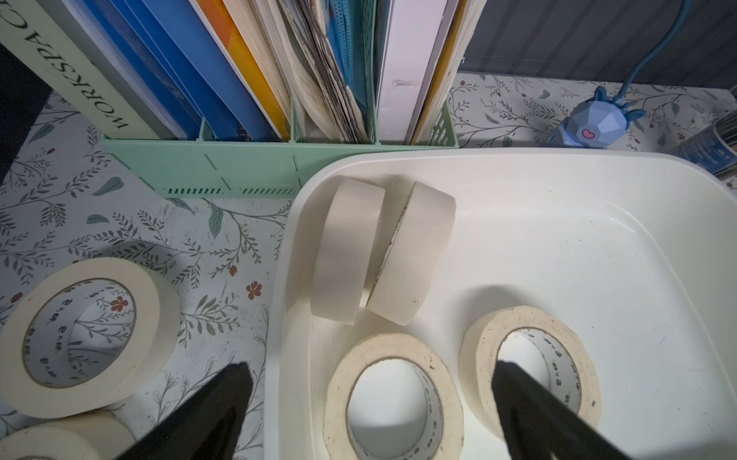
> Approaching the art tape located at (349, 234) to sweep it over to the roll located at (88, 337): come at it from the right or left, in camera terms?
right
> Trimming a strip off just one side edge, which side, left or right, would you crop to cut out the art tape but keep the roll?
right
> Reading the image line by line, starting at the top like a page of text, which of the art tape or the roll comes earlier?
the art tape
